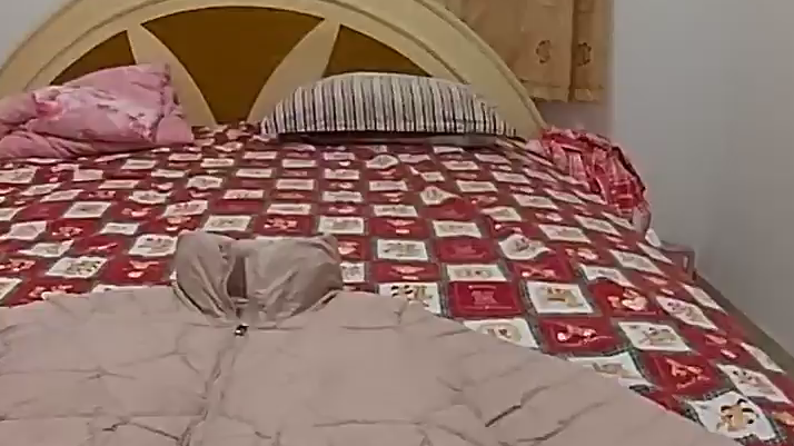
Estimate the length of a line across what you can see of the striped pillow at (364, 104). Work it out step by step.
Real span ≈ 54.1 cm
Edges: (277, 104), (492, 106)
Apparent span = √((492 − 277)² + (106 − 104)²) = 215 px
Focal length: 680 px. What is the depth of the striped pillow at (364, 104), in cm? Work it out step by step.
Distance from the camera = focal length × real span / apparent span = 680 × 54.1 / 215 = 171.1 cm
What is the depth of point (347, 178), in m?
1.40
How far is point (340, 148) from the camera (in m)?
1.65
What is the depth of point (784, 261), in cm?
171.5
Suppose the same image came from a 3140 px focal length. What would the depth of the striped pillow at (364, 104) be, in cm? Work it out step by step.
Distance from the camera = focal length × real span / apparent span = 3140 × 54.1 / 215 = 790.1 cm
